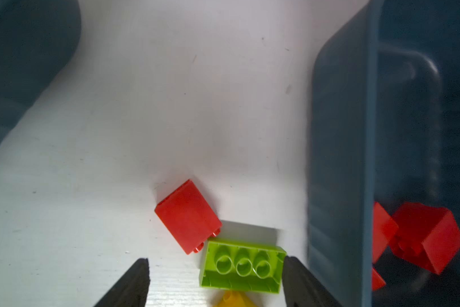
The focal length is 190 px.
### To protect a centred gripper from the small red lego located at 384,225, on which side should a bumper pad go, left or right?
Right.

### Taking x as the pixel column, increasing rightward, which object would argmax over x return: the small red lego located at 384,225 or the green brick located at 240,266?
The small red lego.

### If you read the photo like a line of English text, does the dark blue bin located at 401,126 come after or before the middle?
After.

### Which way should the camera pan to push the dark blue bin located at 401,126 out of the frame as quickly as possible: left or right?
Left.

